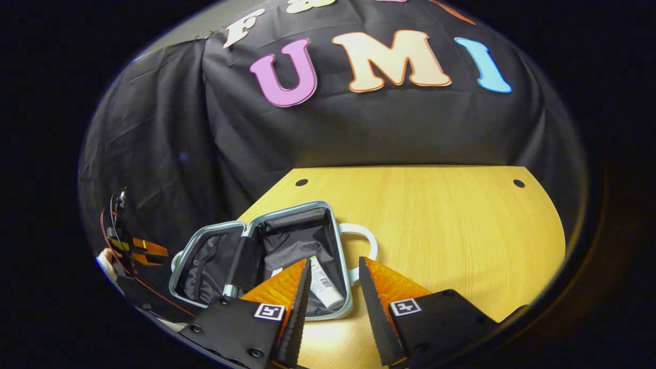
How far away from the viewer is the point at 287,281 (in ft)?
0.327

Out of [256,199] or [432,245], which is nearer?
[432,245]

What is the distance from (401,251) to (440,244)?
9.4cm

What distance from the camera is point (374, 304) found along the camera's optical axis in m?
0.073

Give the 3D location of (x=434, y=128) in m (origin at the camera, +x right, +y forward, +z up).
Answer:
(0.375, 0.483, 0.227)

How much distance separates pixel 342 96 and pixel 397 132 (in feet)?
0.799

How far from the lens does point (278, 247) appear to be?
0.384 metres

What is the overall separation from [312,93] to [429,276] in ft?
2.281

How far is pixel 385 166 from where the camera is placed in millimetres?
663

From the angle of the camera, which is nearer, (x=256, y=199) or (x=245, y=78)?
(x=245, y=78)

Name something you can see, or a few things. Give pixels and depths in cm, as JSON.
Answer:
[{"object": "suitcase", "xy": [268, 257], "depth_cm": 35.1}]

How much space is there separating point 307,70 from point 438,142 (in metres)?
0.556

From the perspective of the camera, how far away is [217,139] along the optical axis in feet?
2.756

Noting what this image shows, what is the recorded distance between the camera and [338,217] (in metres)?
0.472

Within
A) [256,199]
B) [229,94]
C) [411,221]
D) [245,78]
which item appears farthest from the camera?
[256,199]

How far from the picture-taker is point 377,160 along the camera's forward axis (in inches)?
25.27

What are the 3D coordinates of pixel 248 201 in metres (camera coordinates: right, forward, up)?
(-0.536, 1.057, -0.127)

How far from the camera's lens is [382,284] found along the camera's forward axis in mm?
90
